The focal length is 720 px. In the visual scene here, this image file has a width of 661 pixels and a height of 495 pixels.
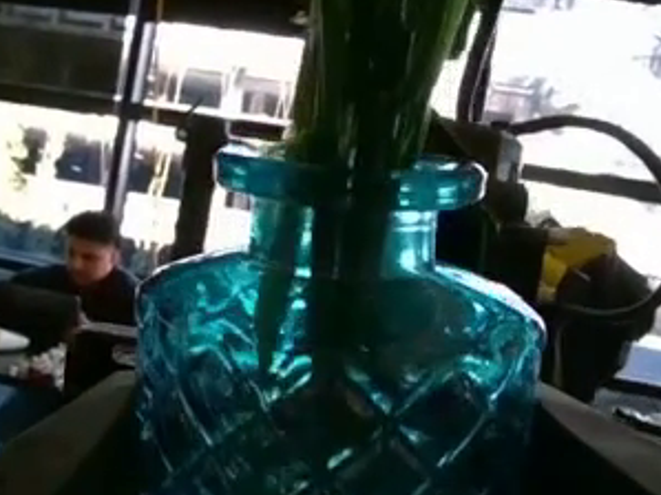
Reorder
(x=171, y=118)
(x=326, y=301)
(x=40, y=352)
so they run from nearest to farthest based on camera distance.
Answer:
(x=326, y=301)
(x=40, y=352)
(x=171, y=118)

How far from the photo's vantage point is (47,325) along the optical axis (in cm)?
210.9

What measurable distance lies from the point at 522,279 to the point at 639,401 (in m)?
3.44

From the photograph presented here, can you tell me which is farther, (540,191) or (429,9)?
(540,191)

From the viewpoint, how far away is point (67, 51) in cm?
327.4

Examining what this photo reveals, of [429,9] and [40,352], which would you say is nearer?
[429,9]

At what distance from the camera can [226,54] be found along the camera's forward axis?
322.9 centimetres

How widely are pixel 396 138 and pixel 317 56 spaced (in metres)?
0.01

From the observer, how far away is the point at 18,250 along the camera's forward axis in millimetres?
3335

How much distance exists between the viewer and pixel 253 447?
0.08 meters

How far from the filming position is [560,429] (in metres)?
0.08

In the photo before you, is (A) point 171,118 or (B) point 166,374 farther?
(A) point 171,118

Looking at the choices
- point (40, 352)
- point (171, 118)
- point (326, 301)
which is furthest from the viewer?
point (171, 118)

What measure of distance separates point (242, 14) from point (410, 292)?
130.84 inches

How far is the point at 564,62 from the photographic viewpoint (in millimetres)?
3248

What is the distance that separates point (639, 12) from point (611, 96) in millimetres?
359

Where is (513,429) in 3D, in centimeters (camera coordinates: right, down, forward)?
(2.1, 2.1, 8.5)

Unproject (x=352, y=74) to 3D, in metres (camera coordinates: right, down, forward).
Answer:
(0.002, -0.020, 0.083)

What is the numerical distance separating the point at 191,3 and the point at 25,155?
106.0 cm

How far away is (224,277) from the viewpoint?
0.09 m

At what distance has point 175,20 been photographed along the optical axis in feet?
10.59

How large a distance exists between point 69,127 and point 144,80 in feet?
1.39

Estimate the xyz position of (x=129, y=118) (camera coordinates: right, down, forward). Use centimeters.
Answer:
(-93.6, -59.7, 327.0)
